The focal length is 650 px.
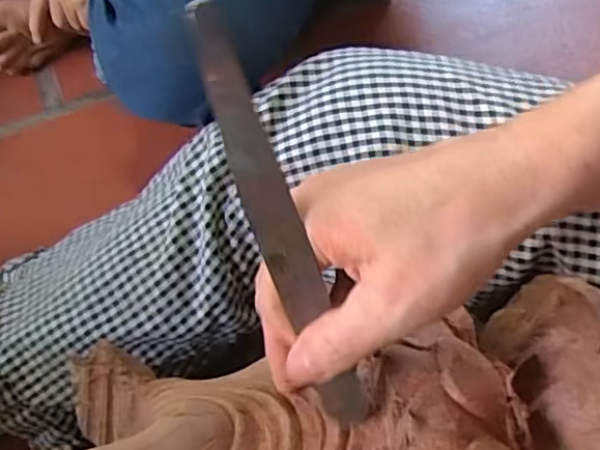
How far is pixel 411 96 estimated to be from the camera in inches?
16.85

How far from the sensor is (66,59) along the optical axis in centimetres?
70.7

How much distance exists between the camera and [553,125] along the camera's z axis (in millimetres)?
232

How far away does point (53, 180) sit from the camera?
64.1 cm

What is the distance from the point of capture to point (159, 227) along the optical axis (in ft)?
1.395

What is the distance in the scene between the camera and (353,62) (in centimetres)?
41.8

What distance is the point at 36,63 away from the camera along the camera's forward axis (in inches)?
27.90

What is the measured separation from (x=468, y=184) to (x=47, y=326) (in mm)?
319

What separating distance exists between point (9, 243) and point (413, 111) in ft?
1.317

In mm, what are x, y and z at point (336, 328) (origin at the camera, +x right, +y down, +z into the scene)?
(13, 37, 234)

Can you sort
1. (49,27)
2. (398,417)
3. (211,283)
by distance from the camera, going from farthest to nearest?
(49,27) > (211,283) > (398,417)

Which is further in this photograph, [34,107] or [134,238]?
[34,107]

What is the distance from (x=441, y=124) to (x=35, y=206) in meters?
0.413

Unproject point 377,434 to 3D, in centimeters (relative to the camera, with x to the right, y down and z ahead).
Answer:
(3.2, 8.8, 27.4)

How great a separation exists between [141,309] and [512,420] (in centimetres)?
23.4

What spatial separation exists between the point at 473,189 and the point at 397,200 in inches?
1.01

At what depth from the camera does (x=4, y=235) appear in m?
0.603

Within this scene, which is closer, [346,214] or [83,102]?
[346,214]

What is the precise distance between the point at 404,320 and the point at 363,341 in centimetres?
1.8

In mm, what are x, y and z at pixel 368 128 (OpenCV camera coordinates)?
(45, -64, 430)

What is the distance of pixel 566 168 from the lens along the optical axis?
0.224 m

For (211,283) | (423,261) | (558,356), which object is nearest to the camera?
(423,261)

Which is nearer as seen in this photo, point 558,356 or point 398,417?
point 398,417
